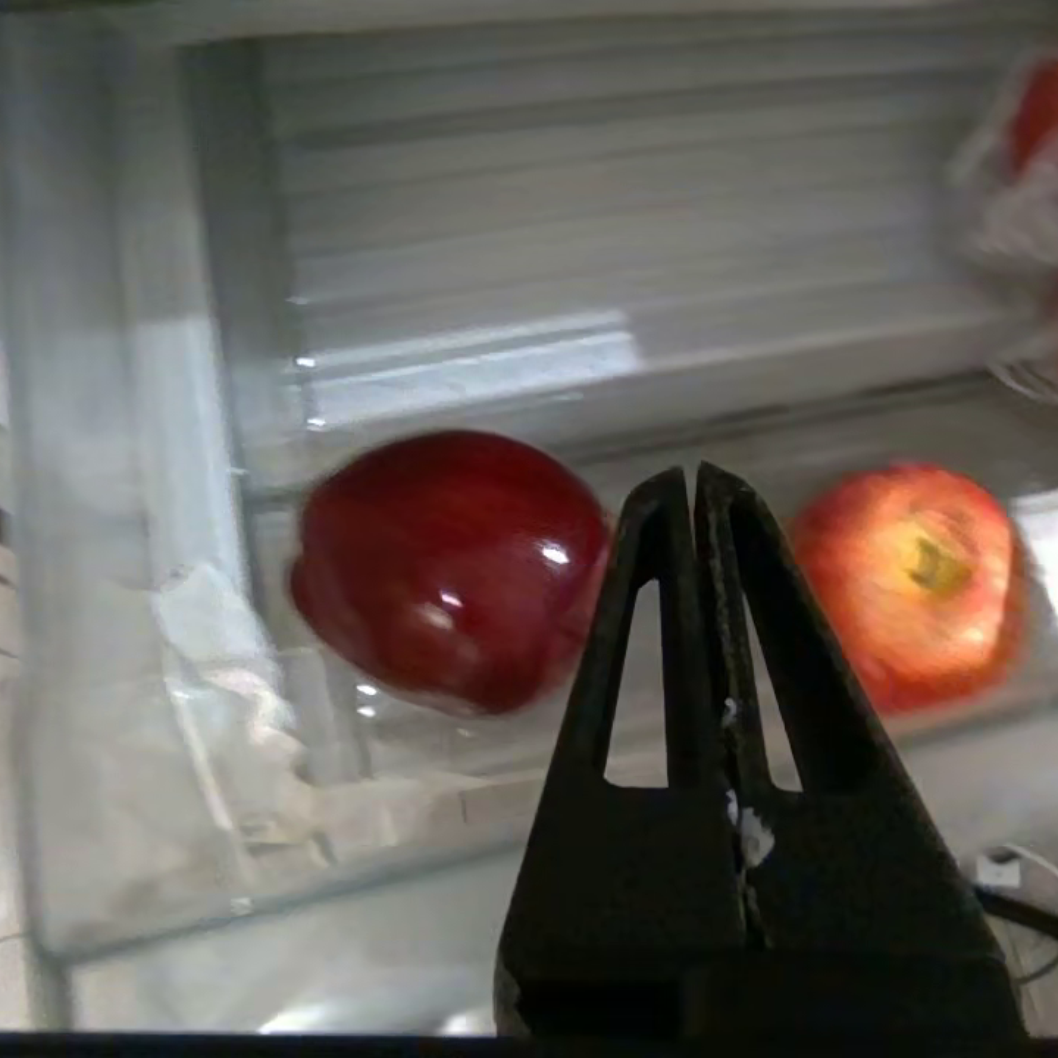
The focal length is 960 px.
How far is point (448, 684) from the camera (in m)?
0.254
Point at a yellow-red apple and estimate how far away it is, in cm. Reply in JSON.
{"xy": [914, 575], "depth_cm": 25.9}
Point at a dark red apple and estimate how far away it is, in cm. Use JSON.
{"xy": [444, 566], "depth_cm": 24.4}
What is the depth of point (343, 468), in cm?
26.1
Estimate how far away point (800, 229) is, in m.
0.369
